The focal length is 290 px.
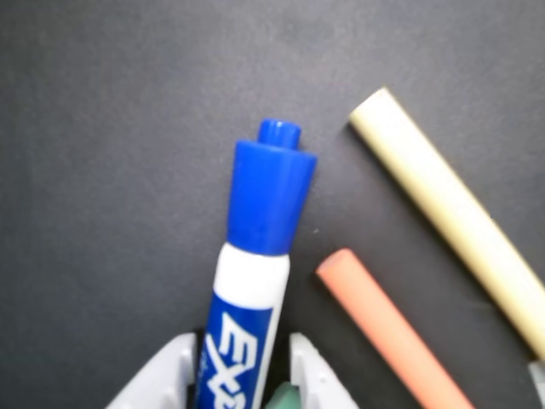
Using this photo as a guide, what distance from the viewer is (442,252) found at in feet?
0.251

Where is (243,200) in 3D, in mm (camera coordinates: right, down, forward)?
(-6, -2, 62)

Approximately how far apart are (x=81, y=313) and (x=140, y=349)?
0.86 inches

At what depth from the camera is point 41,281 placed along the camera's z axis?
3.69 inches

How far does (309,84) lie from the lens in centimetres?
7.2

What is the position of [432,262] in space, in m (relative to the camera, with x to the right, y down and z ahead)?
(0.042, 0.014, 0.077)

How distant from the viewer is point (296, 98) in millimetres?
73

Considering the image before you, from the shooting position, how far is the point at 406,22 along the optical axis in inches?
2.66

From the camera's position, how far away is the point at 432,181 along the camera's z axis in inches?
2.64

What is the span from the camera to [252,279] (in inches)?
2.56

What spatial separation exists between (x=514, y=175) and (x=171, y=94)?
8.7cm

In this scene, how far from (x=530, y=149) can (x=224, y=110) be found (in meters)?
0.074

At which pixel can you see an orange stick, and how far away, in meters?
(388, 328), 0.073 meters

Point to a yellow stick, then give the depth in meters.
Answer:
[451, 213], 0.068 meters

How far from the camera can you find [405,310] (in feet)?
0.264

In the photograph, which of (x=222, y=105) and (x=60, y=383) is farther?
(x=60, y=383)

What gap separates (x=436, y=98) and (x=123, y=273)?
9.6 cm

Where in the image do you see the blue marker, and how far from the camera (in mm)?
(255,256), 64 mm

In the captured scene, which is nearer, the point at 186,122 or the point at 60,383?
the point at 186,122
